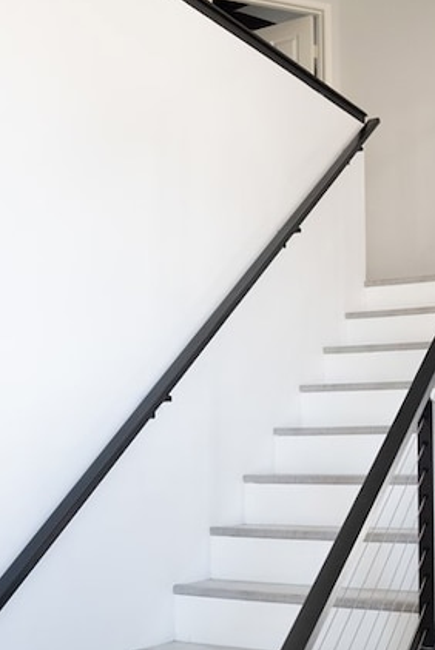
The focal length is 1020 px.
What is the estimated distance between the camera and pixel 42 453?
3.09 m

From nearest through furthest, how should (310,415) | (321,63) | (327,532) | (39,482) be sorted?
(39,482), (327,532), (310,415), (321,63)

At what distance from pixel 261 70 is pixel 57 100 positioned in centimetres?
148

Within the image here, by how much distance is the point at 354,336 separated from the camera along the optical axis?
5046 millimetres

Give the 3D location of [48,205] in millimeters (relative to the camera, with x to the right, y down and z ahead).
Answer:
(-526, -371, 3213)

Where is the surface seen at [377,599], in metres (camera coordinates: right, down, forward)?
(0.49, 0.84, 3.07)

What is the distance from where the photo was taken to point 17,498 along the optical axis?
2.98 metres

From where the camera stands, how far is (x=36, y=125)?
3.19 meters

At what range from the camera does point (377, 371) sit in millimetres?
4660

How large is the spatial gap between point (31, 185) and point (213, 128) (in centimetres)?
123

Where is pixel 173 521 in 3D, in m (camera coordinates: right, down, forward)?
(-0.16, 0.71, 3.68)

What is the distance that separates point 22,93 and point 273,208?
169 cm

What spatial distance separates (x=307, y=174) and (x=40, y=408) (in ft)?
7.36

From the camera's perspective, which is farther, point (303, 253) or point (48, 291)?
point (303, 253)

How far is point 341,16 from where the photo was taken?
6533 millimetres

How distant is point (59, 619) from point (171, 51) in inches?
83.9

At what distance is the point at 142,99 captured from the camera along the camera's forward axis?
372 centimetres

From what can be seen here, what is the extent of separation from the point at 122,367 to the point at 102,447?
0.30m

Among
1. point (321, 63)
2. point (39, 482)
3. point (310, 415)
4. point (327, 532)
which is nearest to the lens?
point (39, 482)

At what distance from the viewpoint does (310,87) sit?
496cm

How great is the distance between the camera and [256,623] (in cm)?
344

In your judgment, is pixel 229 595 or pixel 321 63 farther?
pixel 321 63

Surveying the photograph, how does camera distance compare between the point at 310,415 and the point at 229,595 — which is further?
the point at 310,415
